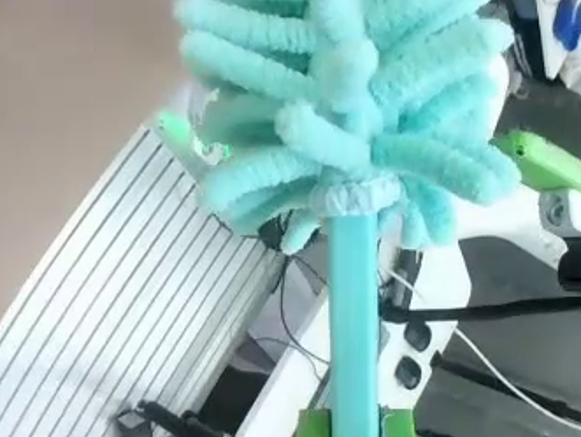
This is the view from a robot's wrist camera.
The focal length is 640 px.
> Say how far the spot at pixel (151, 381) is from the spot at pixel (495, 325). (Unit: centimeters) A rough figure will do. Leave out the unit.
219
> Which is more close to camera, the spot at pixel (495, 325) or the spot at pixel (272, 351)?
spot at pixel (272, 351)
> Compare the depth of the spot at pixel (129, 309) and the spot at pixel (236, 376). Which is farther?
spot at pixel (236, 376)
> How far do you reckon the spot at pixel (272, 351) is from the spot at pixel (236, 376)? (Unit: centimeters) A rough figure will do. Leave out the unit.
7
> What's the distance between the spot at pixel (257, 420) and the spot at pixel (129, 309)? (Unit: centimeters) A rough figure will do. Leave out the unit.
29
